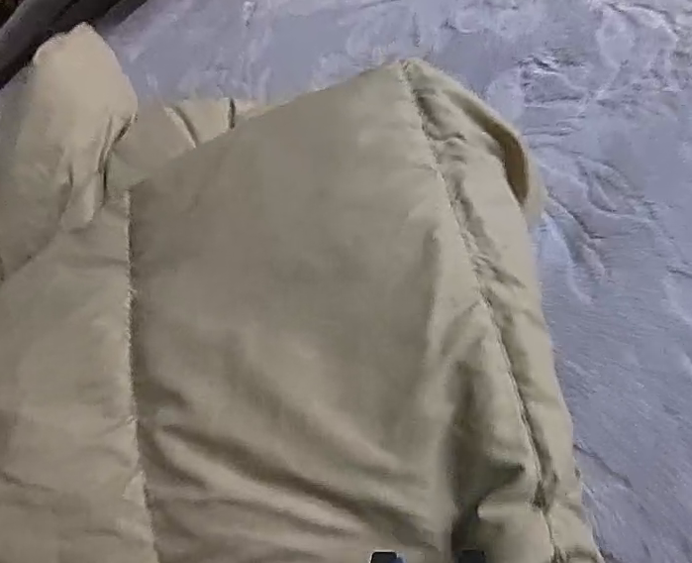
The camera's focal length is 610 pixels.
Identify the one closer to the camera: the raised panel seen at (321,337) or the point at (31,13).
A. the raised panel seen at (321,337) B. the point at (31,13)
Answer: A.
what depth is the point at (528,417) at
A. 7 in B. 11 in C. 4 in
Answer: C.
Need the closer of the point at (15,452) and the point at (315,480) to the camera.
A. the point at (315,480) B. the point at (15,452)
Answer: A.
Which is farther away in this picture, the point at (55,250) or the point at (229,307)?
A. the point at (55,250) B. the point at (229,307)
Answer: A.
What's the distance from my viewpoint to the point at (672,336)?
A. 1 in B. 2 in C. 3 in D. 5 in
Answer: D.
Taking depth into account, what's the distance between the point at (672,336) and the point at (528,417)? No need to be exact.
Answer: 2 in
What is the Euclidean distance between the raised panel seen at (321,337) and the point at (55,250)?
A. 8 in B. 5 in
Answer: B.
